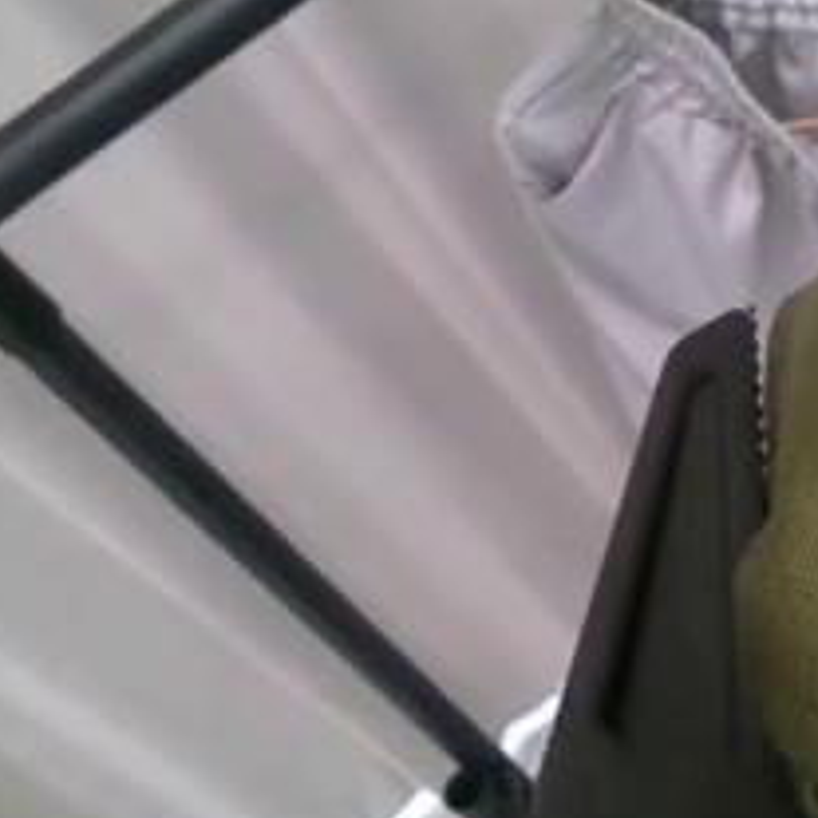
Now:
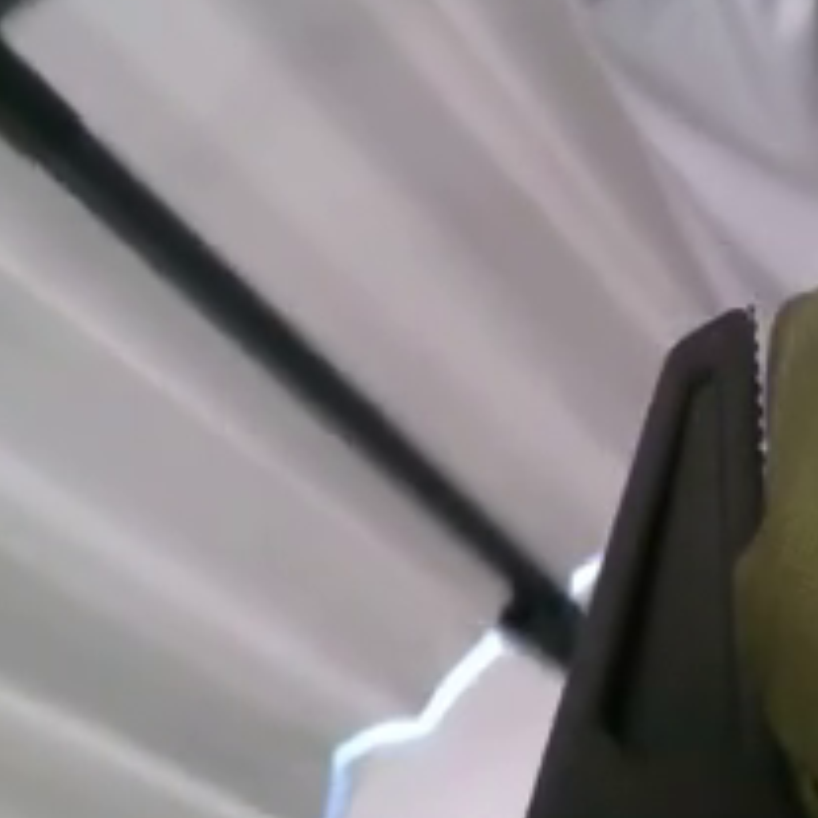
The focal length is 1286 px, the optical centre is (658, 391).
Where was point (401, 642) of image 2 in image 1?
[330, 802]
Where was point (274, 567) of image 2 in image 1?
[204, 724]
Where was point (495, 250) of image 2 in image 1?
[439, 406]
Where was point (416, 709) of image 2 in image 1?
out of view
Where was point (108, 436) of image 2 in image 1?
[40, 591]
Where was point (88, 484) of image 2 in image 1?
[17, 640]
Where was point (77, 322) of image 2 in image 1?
[15, 476]
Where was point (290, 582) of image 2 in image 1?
[220, 740]
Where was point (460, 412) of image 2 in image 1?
[399, 566]
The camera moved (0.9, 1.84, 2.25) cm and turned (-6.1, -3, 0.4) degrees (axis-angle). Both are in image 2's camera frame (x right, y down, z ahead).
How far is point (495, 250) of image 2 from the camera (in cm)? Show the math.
In image 1: (439, 406)
Lens distortion: small
Corrected for the turn = (439, 406) rotated by (6.1, 3, -0.4) degrees = (507, 270)
Disparity in y = 270 - 250 = 20 px
Pixels from centre = 270 - 391 = -121 px
Depth = (focal length × move down - pixels from centre × move ahead) / disparity = (1286 × 1.84 - (-121) × 2.25) / 20 = (2366.24 - (-272.25)) / 20 = 2638.49 / 20 = 131.9 cm
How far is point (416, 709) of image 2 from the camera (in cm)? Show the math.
In image 1: out of view, so can't triangulate
Depth ≈ 166.9 cm
